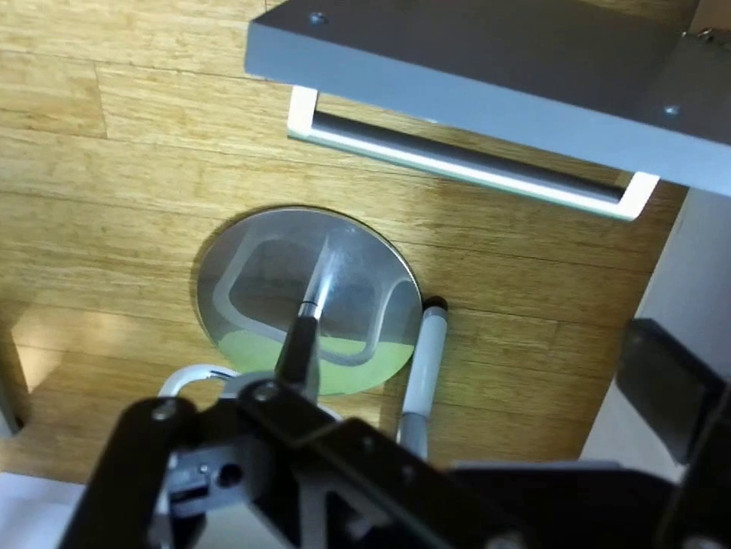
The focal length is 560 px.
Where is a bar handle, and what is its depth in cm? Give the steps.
Pixel: (468, 163)
Opposite edges: (290, 110), (647, 201)
Apparent size = sqrt((647 - 290)^2 + (201 - 110)^2) = 368 px
Physical size: about 17.2 cm
Depth = focal length * physical size / apparent size = 560 * 17.2 / 368 = 26.2 cm
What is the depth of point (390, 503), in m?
0.079
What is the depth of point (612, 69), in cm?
30.0
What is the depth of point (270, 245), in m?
1.120
